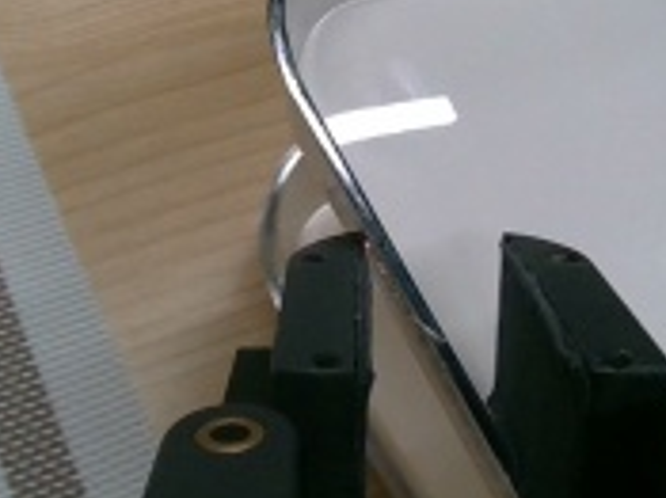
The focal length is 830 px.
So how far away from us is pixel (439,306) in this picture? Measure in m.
0.140 m
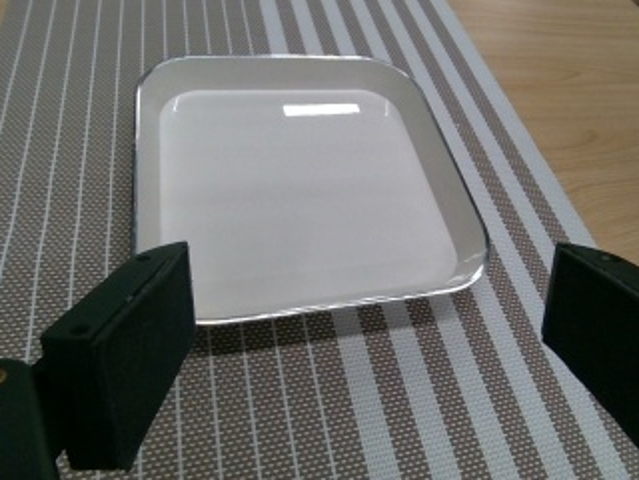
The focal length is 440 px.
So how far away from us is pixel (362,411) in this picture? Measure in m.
0.164 m
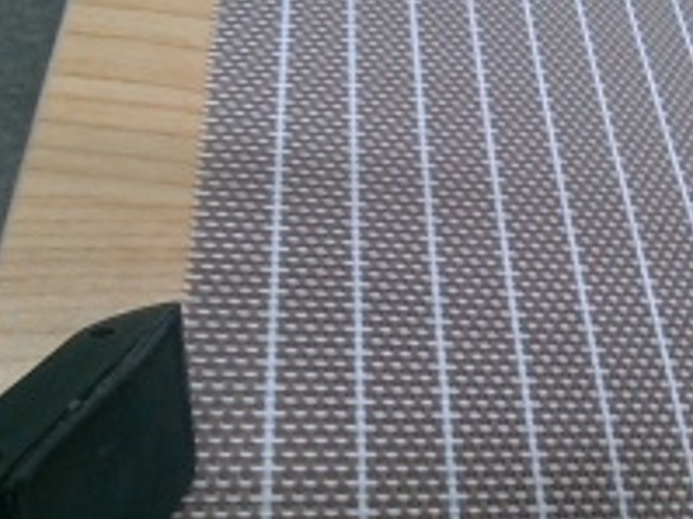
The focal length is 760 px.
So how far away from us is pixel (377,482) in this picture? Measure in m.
0.103 m
